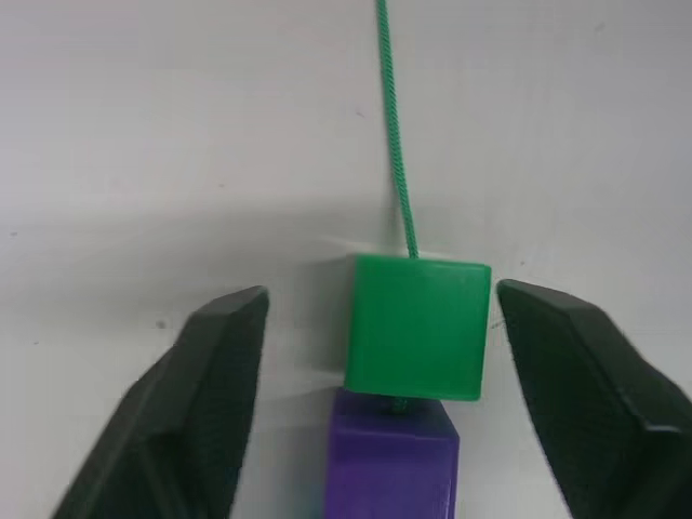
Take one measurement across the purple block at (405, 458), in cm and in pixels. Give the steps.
Physical span ≈ 2.9 cm
Endpoints: (328, 453), (457, 463)
Span in the image = √((457 − 328)² + (463 − 453)²) = 129 px
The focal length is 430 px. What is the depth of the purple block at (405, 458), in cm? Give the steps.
Depth = focal length × physical span / span in the image = 430 × 2.9 / 129 = 9.7 cm
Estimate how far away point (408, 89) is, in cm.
12.6
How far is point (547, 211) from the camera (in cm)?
12.6
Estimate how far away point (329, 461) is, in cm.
9.6
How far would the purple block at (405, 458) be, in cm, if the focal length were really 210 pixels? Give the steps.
Depth = focal length × physical span / span in the image = 210 × 2.9 / 129 = 4.7 cm
